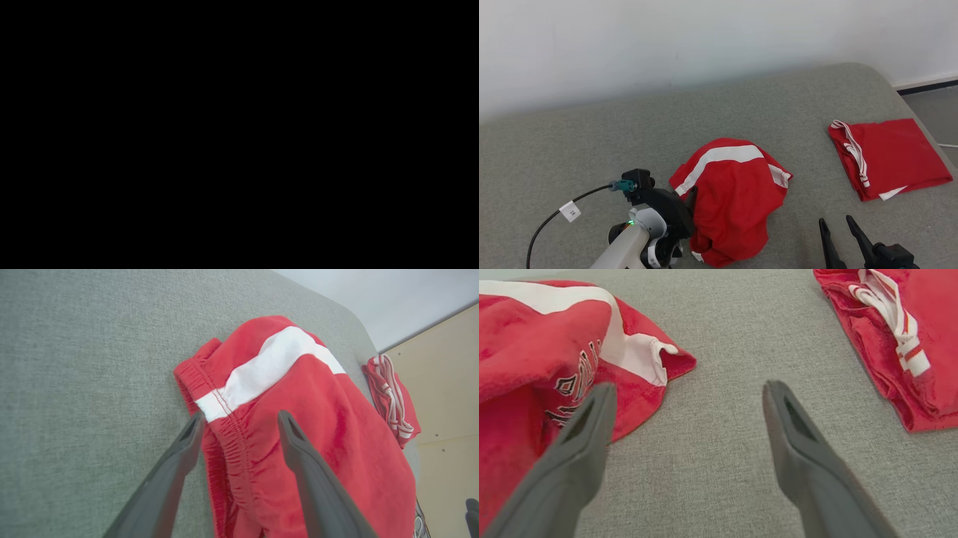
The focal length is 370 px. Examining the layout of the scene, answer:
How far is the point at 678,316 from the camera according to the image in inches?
12.03

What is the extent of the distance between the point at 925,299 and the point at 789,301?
0.331 ft

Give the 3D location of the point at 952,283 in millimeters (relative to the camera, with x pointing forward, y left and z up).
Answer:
(262, -167, 86)

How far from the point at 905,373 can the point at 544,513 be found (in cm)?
20.6

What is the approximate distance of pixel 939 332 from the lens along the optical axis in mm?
225

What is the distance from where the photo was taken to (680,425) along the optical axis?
0.225 m

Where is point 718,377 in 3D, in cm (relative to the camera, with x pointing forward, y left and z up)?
(24.7, 0.0, 1.8)

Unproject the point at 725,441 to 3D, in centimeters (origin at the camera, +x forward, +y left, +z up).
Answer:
(21.5, -0.4, -2.1)

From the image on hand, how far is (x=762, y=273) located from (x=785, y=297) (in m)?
0.059

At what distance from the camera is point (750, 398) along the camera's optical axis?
23.4cm

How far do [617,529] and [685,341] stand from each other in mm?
146

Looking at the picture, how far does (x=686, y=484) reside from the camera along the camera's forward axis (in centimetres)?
20.0

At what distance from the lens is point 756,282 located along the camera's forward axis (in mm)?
340

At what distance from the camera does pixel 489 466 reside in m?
0.161

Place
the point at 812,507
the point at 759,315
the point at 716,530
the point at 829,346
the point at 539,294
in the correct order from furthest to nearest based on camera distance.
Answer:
1. the point at 759,315
2. the point at 829,346
3. the point at 539,294
4. the point at 716,530
5. the point at 812,507

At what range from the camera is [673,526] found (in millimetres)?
187

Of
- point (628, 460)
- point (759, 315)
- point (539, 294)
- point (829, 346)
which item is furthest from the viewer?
point (759, 315)

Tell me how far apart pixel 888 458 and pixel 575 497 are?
17.2cm

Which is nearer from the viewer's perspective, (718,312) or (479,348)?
(479,348)

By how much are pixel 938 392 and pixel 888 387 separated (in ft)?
0.094

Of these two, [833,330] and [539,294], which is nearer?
[539,294]

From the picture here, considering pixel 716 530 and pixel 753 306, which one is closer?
pixel 716 530

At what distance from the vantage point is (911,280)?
265 millimetres
